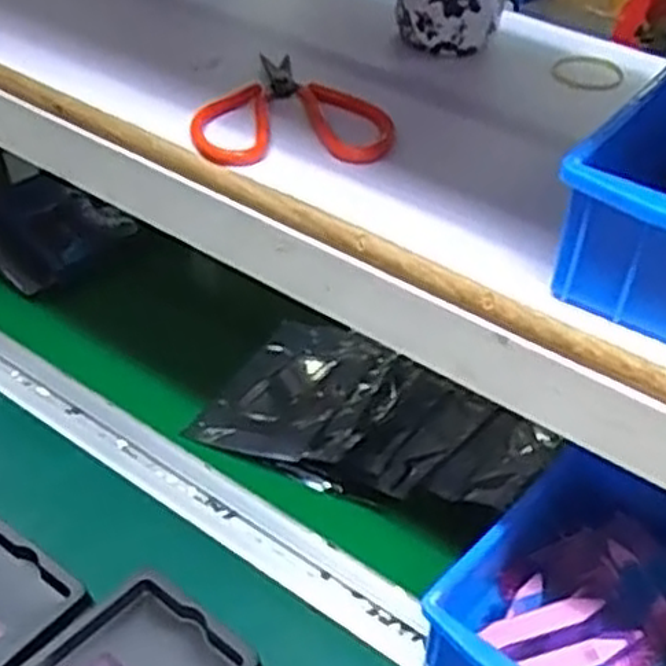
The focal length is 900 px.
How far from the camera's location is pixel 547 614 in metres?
0.497

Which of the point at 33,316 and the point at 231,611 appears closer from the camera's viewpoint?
the point at 231,611

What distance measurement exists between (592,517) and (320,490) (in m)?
0.173

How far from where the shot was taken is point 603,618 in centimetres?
48.4

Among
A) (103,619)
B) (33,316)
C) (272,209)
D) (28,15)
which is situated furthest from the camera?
(33,316)

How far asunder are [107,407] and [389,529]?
21.6cm

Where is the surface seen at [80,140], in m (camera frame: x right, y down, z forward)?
(-0.137, -0.104, 0.494)

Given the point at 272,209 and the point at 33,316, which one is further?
the point at 33,316

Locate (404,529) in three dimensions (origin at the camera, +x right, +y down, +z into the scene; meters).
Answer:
(0.045, 0.125, 0.565)

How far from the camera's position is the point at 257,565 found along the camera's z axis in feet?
1.795

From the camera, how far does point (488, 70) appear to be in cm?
54.5

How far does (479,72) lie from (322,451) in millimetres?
256

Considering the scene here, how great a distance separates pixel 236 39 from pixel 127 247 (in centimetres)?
19.7

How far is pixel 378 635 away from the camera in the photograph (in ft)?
1.675

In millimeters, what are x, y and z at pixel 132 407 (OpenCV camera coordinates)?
(-143, 53, 643)

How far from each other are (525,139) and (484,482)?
0.706 feet

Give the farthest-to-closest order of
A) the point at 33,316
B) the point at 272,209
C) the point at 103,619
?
the point at 33,316, the point at 103,619, the point at 272,209

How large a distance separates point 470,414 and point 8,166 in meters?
0.439

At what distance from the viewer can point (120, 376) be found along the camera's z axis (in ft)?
2.157

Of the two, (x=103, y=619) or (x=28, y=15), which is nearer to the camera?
(x=103, y=619)

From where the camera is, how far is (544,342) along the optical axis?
0.370m

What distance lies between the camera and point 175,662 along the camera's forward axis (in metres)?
0.481

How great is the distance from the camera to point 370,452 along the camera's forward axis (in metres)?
0.586
